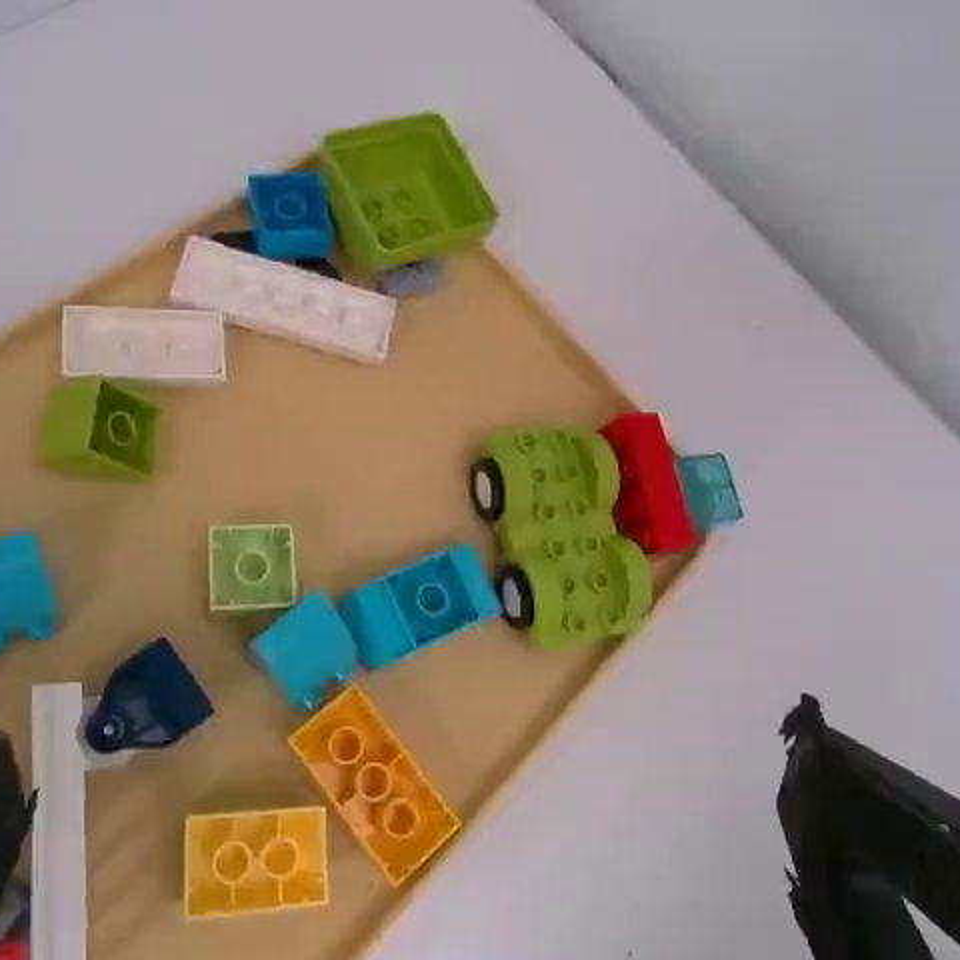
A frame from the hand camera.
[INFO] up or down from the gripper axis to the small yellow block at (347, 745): Down
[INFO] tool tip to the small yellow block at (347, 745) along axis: 15 cm
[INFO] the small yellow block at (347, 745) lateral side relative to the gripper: Left
